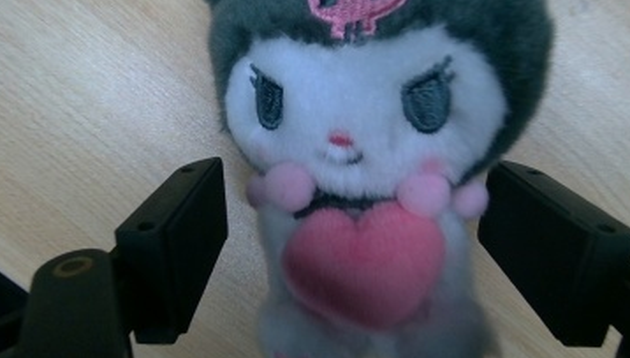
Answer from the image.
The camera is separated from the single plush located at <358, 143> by 71 millimeters.
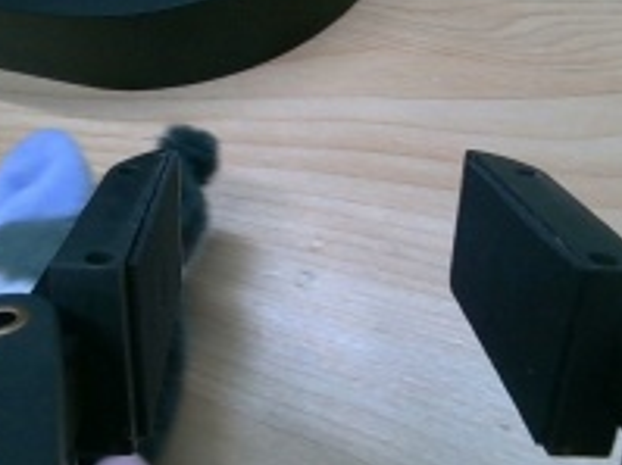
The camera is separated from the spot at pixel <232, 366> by 154 millimeters.
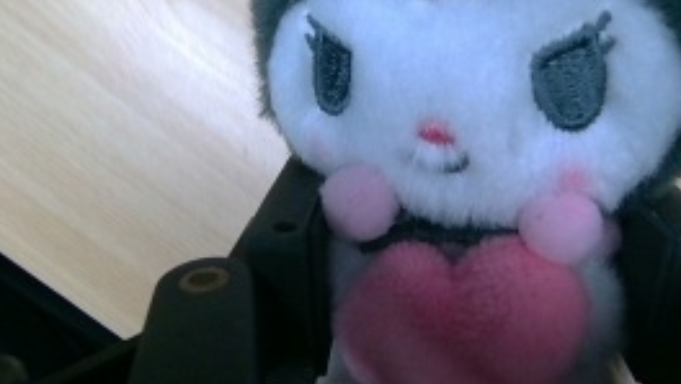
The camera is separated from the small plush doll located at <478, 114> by 69 millimeters.
